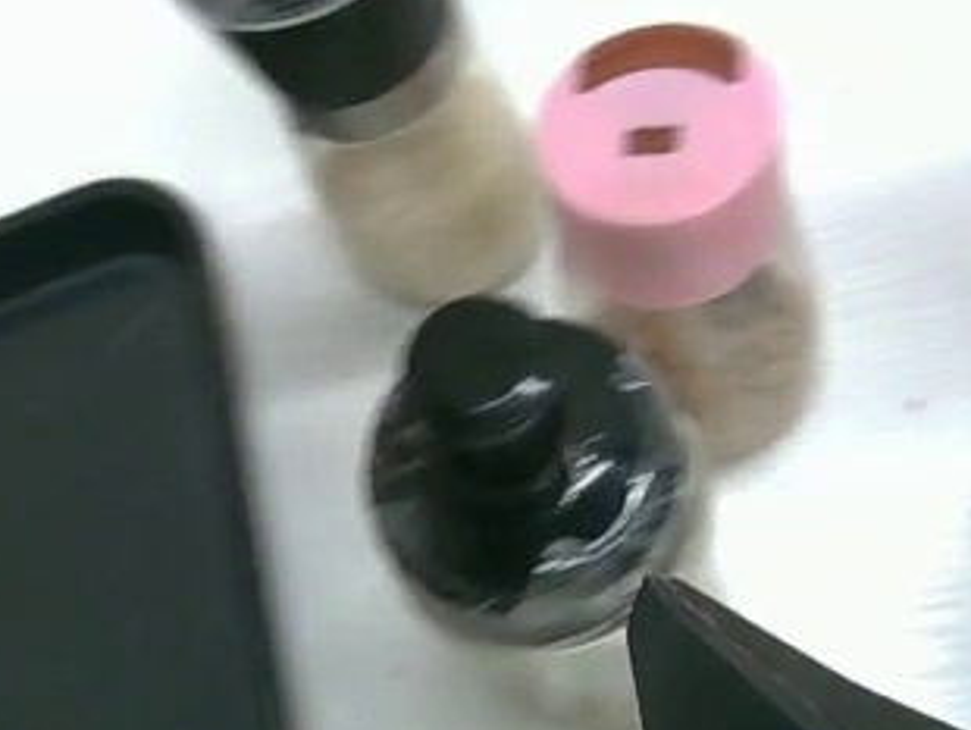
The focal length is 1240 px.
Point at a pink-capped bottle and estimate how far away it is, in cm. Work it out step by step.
Position in the image: (662, 139)
Opposite edges: (564, 268), (795, 223)
Apparent size = sqrt((795 - 564)^2 + (268 - 223)^2) = 235 px
True size ≈ 4.7 cm
Distance = focal length * true size / apparent size = 1240 * 4.7 / 235 = 24.8 cm
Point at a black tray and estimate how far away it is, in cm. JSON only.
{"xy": [1, 411], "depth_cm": 39.8}
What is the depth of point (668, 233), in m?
0.229
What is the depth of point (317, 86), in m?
0.271
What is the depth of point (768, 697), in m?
0.103
